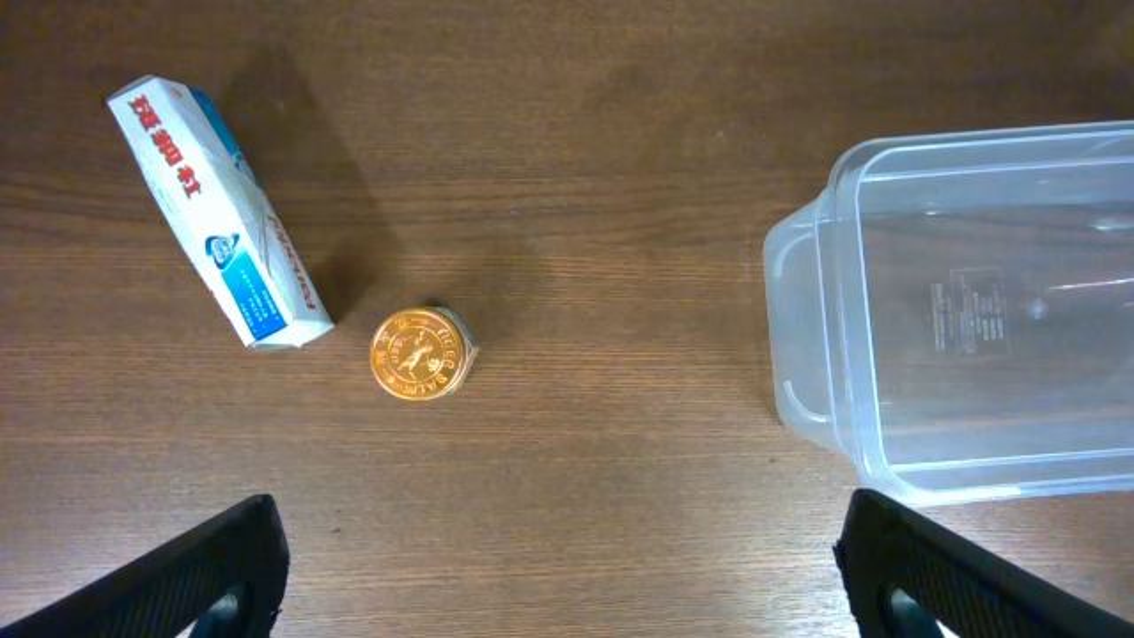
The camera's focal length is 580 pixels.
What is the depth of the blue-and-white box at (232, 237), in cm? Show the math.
Physical size ≈ 12.7 cm
Endpoints: (143, 78), (293, 346)
Apparent size = √((293 − 143)² + (346 − 78)²) = 307 px
Depth = focal length × physical size / apparent size = 580 × 12.7 / 307 = 24.0 cm
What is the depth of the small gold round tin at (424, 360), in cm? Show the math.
Physical size ≈ 3.7 cm
Endpoints: (424, 309), (424, 399)
Apparent size = 399 − 309 = 90 px
Depth = focal length × physical size / apparent size = 580 × 3.7 / 90 = 23.8 cm
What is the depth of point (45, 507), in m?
0.28
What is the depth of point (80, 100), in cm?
28.8
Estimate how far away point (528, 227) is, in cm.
29.7
